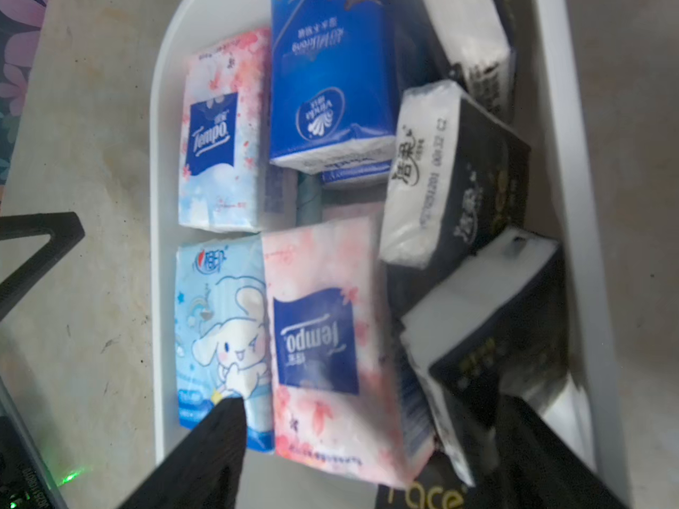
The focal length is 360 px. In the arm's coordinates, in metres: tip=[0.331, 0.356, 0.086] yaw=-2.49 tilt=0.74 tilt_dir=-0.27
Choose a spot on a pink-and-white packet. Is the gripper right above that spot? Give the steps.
Pink-and-white packet: pixel (325, 339)
Spot straight below the gripper: (370, 408)
Offset right in the image ~ -0.015 m
Offset up in the image ~ 0.017 m
Image right, in the arm's axes = (cos(yaw), sin(yaw)) = (cos(-2.49), sin(-2.49)) = (-0.795, -0.606)
Image up, in the arm's axes = (-sin(yaw), cos(yaw)) = (0.606, -0.795)
Move = offset right * image right + offset up * image up = -0.015 * (-0.795, -0.606) + 0.017 * (0.606, -0.795) = (0.022, -0.004) m
Goal = tip + move = (0.331, 0.356) + (0.022, -0.004) = (0.353, 0.352) m
Length of the move = sqrt(0.022**2 + (-0.004)**2) = 0.022 m
Lined up (within 0.02 m)? 0.022 >= 0.02, so no
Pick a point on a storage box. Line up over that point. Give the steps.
Storage box: pixel (165, 179)
Spot straight below the gripper: (370, 408)
Offset right in the image ~ -0.096 m
Offset up in the image ~ 0.070 m
Image right, in the arm's axes = (cos(yaw), sin(yaw)) = (cos(-2.49), sin(-2.49)) = (-0.795, -0.606)
Image up, in the arm's axes = (-sin(yaw), cos(yaw)) = (0.606, -0.795)
Move = offset right * image right + offset up * image up = -0.096 * (-0.795, -0.606) + 0.070 * (0.606, -0.795) = (0.119, 0.003) m
Goal = tip + move = (0.331, 0.356) + (0.119, 0.003) = (0.450, 0.359) m
Length of the move = sqrt(0.119**2 + 0.003**2) = 0.119 m
Lined up to begin with (within 0.02 m)? 0.119 >= 0.02, so no
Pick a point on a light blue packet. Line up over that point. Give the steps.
Light blue packet: pixel (214, 334)
Spot straight below the gripper: (370, 408)
Offset right in the image ~ -0.064 m
Offset up in the image ~ 0.013 m
Image right, in the arm's axes = (cos(yaw), sin(yaw)) = (cos(-2.49), sin(-2.49)) = (-0.795, -0.606)
Image up, in the arm's axes = (-sin(yaw), cos(yaw)) = (0.606, -0.795)
Move = offset right * image right + offset up * image up = -0.064 * (-0.795, -0.606) + 0.013 * (0.606, -0.795) = (0.059, 0.028) m
Goal = tip + move = (0.331, 0.356) + (0.059, 0.028) = (0.390, 0.384) m
Length of the move = sqrt(0.059**2 + 0.028**2) = 0.065 m
Lined up to begin with (within 0.02 m)? 0.065 >= 0.02, so no
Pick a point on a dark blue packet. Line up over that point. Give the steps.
Dark blue packet: pixel (329, 67)
Spot straight below the gripper: (370, 408)
Offset right in the image ~ -0.013 m
Offset up in the image ~ 0.095 m
Image right, in the arm's axes = (cos(yaw), sin(yaw)) = (cos(-2.49), sin(-2.49)) = (-0.795, -0.606)
Image up, in the arm's axes = (-sin(yaw), cos(yaw)) = (0.606, -0.795)
Move = offset right * image right + offset up * image up = -0.013 * (-0.795, -0.606) + 0.095 * (0.606, -0.795) = (0.068, -0.068) m
Goal = tip + move = (0.331, 0.356) + (0.068, -0.068) = (0.399, 0.288) m
Length of the move = sqrt(0.068**2 + (-0.068)**2) = 0.096 m
Lined up to begin with (within 0.02 m)? 0.096 >= 0.02, so no
